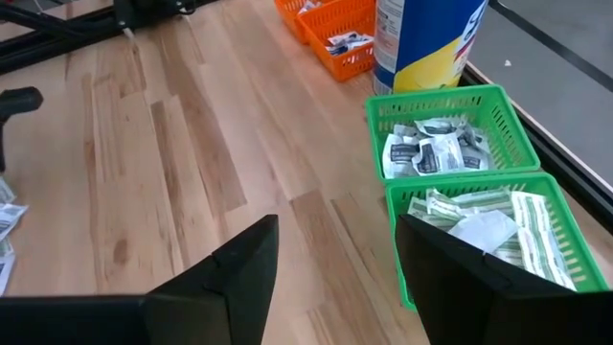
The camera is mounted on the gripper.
Which one is more in the foreground, the spot at <438, 185> or the spot at <87, 136>? -> Of the two, the spot at <438, 185> and the spot at <87, 136>, the one nearest the camera is the spot at <438, 185>.
Estimate the camera's range to the spot at <29, 236>. -> Relative to the camera, the spot at <29, 236> sits at a depth of 373 millimetres.
From the camera's point of view, is the spot at <115, 237> or the spot at <189, 100> farther away? -> From the camera's viewpoint, the farther of the spot at <189, 100> and the spot at <115, 237> is the spot at <189, 100>.
Of the two, the spot at <170, 245> and the spot at <252, 248>, which one is farther back? -> Comparing how far the spot at <170, 245> and the spot at <252, 248> are from the camera, the farther is the spot at <170, 245>.
What's the distance between the spot at <189, 100> and the spot at <438, 185>? -> The estimated distance from the spot at <438, 185> to the spot at <189, 100> is 372 millimetres.
